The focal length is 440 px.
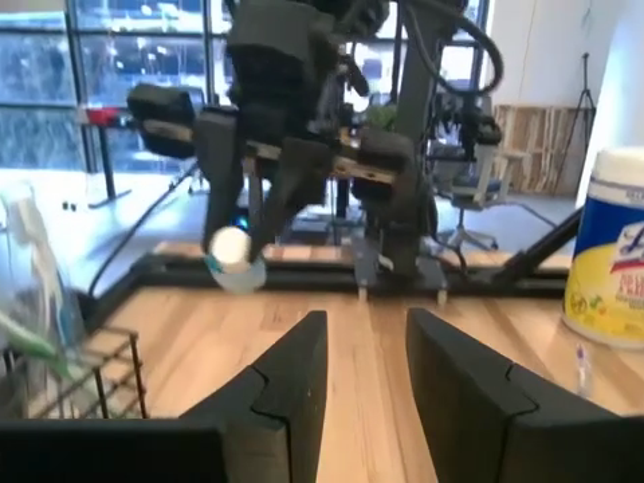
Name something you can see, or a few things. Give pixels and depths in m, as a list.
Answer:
- table [366, 338]: 0.489 m

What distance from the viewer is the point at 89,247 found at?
3.185 metres

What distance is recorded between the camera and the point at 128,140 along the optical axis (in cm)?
453.8

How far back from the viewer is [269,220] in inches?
10.18

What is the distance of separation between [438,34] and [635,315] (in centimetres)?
40.2

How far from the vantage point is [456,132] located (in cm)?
191.8

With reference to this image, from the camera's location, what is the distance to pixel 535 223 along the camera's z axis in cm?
368.3

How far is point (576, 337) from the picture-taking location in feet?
1.618

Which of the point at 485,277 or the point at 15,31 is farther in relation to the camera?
the point at 15,31

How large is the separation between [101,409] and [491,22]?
5.064 m

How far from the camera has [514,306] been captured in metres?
0.566

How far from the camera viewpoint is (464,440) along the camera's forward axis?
0.236 ft

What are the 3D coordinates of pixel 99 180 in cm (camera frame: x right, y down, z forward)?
(-234.0, -64.3, 461.2)

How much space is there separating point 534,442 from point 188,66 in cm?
492.6

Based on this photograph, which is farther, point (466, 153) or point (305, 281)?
point (466, 153)

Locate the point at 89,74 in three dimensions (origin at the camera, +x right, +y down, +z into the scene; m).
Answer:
(-2.365, -1.697, 4.443)

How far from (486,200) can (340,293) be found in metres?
2.451
